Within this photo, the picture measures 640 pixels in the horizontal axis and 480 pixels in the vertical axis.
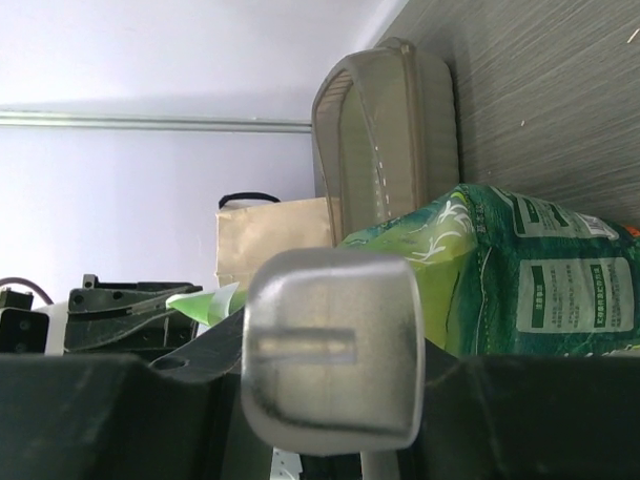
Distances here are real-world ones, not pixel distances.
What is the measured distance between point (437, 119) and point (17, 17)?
64.9cm

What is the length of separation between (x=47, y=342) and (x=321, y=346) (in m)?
0.370

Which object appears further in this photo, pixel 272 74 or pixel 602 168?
pixel 272 74

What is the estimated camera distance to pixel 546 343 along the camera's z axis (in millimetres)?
256

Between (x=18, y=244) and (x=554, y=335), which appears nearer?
(x=554, y=335)

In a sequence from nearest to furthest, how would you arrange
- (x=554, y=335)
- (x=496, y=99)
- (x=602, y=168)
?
(x=554, y=335)
(x=602, y=168)
(x=496, y=99)

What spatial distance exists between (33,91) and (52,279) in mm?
420

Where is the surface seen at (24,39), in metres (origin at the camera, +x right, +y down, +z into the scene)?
(-0.490, -0.333, 0.680)

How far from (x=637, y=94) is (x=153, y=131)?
3.329 feet

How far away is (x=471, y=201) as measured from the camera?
0.259 metres

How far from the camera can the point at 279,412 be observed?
62 mm

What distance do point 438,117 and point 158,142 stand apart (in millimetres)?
818

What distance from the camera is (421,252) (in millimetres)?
246

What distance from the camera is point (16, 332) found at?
1.074ft

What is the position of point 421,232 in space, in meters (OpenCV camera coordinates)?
(0.064, -0.005, 0.259)

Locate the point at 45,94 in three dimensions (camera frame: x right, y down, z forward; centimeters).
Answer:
(-59.4, -31.6, 88.7)

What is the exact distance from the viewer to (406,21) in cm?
56.5

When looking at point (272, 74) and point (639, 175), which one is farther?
point (272, 74)

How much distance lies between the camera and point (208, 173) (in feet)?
3.509

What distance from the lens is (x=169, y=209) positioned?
104.1cm

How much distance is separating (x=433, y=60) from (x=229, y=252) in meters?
0.459

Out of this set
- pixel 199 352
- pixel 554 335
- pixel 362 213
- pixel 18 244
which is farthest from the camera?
pixel 18 244

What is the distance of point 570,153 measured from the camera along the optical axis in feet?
1.052
